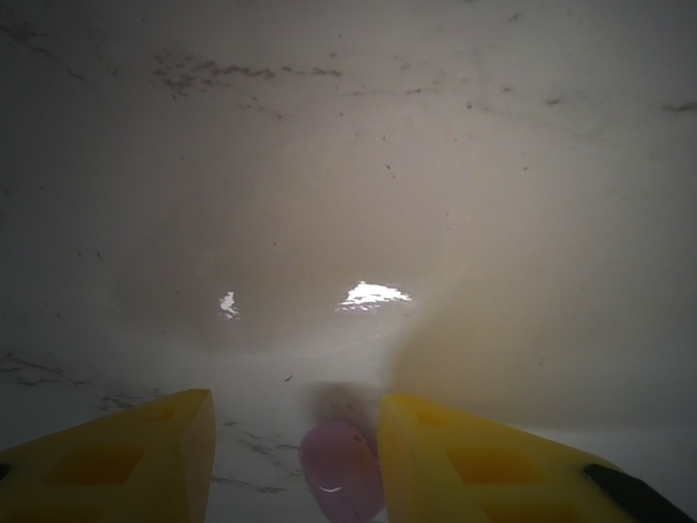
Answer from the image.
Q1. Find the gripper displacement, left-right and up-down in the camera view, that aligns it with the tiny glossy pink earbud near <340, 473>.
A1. right by 9 mm, down by 13 mm

